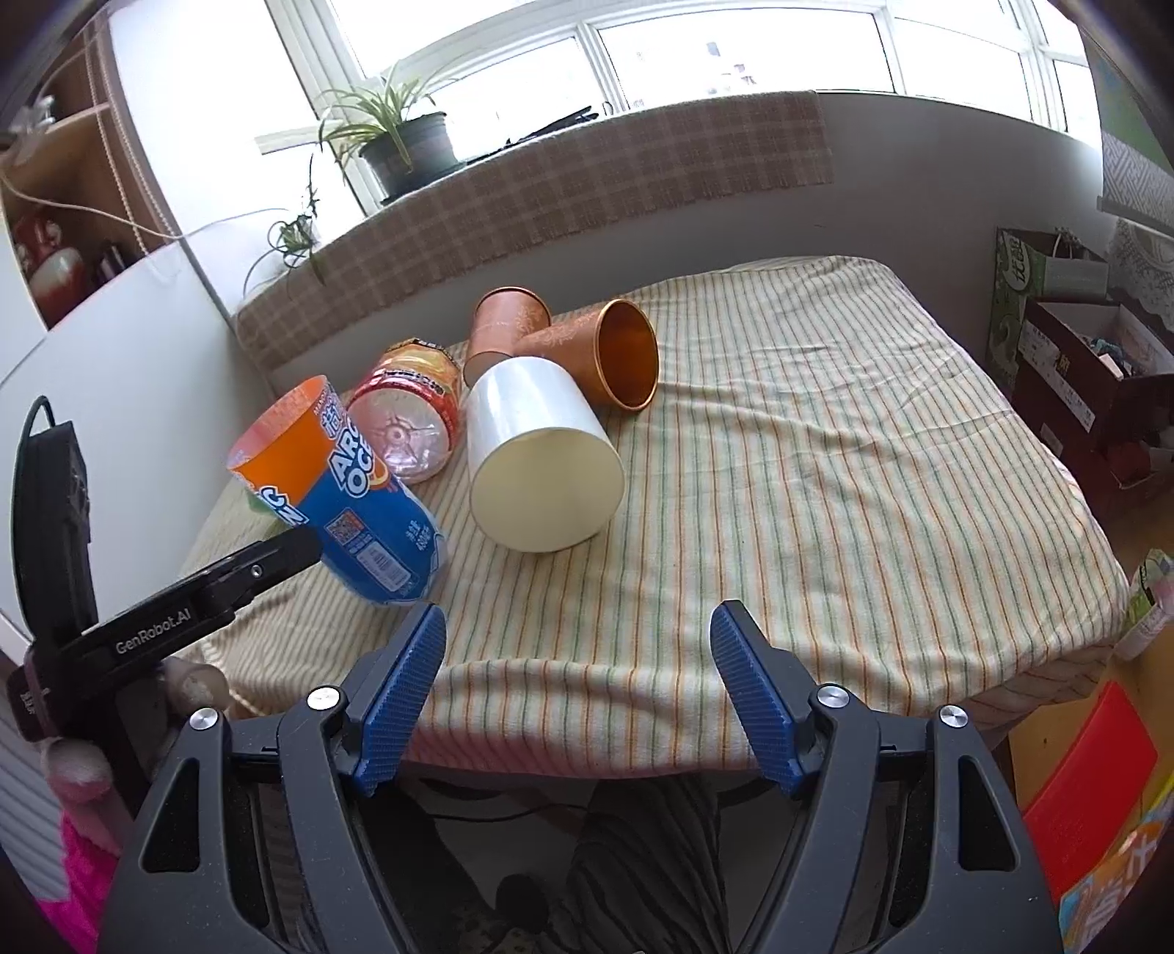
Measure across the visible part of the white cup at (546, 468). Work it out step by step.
Actual size: about 10.6 cm
Endpoints: (540, 358), (551, 551)
Size in the image = sqrt((551 - 540)^2 + (551 - 358)^2) = 193 px
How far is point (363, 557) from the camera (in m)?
0.204
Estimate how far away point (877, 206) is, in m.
0.394
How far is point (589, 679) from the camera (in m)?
0.170
